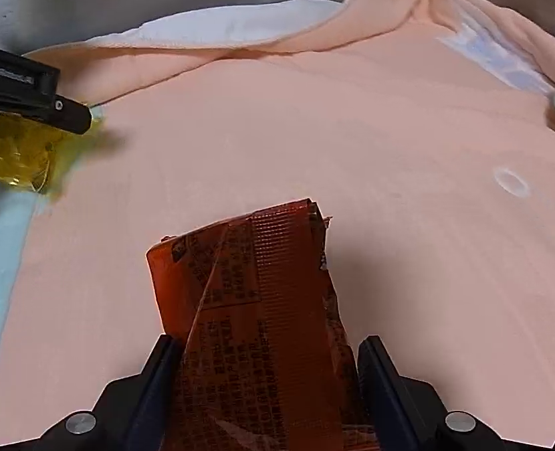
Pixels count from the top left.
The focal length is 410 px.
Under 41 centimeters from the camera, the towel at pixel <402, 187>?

Yes

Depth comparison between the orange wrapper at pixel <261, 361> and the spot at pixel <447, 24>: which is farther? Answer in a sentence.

For the orange wrapper at pixel <261, 361> versus the spot at pixel <447, 24>, the deeper object is the spot at pixel <447, 24>.

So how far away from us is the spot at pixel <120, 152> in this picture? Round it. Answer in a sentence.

From the lens, the spot at pixel <120, 152> is about 26 centimeters away.

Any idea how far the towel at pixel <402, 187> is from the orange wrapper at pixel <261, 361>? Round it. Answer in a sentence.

The straight-line distance between the towel at pixel <402, 187> and the orange wrapper at pixel <261, 361> is 17 centimeters.

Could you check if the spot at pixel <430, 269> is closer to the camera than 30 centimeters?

Yes

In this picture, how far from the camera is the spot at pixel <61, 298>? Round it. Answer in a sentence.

The picture puts the spot at pixel <61, 298> at a depth of 19 centimeters.

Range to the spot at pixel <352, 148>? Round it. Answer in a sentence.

From the viewpoint of this photo, the spot at pixel <352, 148> is 26 centimeters away.

